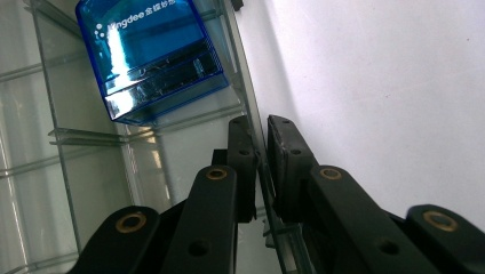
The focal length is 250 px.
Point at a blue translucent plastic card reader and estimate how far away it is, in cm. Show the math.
Pixel: (157, 67)
Edges: (94, 69), (204, 27)
Apparent size = √((204 - 94)² + (69 - 27)²) = 118 px
Physical size ≈ 4.9 cm
Distance from the camera = focal length × physical size / apparent size = 250 × 4.9 / 118 = 10.4 cm
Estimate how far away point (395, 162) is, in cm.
10.8
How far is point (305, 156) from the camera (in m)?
0.07
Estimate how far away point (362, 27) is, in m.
0.11
